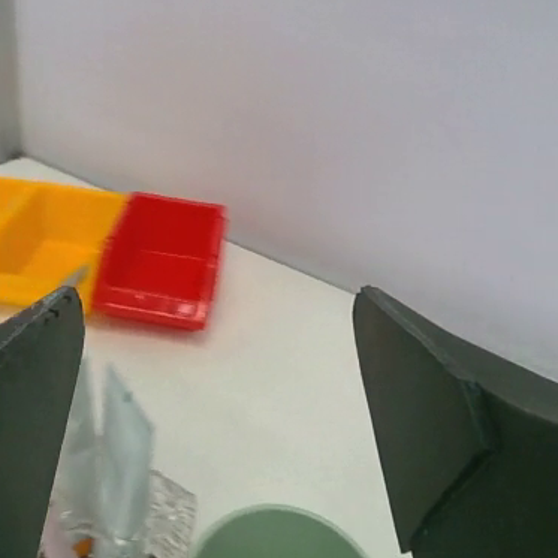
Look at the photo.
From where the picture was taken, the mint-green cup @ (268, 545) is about 28.3 cm away.
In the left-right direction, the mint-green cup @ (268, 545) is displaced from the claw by 2.3 cm right.
